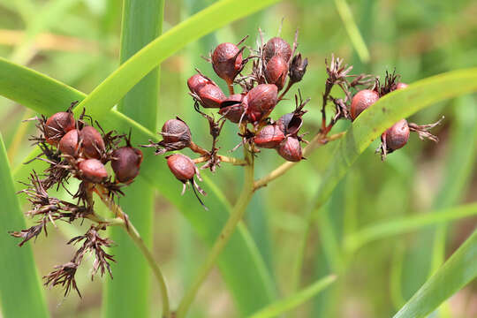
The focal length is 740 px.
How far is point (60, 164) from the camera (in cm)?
10.5
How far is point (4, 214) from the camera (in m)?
0.12
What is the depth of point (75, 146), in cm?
10.4
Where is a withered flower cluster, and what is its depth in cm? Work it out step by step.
Location: (93, 175)
Opposite edges: (66, 293), (84, 113)
Size in the image = sqrt((84 - 66)^2 + (293 - 113)^2) = 181 px
True size ≈ 2.6 cm
Distance from the camera = focal length * true size / size in the image = 740 * 2.6 / 181 = 10.6 cm
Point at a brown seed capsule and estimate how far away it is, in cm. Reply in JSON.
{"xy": [227, 61], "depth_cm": 11.1}
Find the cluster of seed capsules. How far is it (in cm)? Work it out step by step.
Location: (242, 104)
Opposite edges: (168, 164), (300, 56)
Size in the image = sqrt((300 - 168)^2 + (164 - 56)^2) = 171 px
True size ≈ 2.5 cm
Distance from the camera = focal length * true size / size in the image = 740 * 2.5 / 171 = 10.8 cm
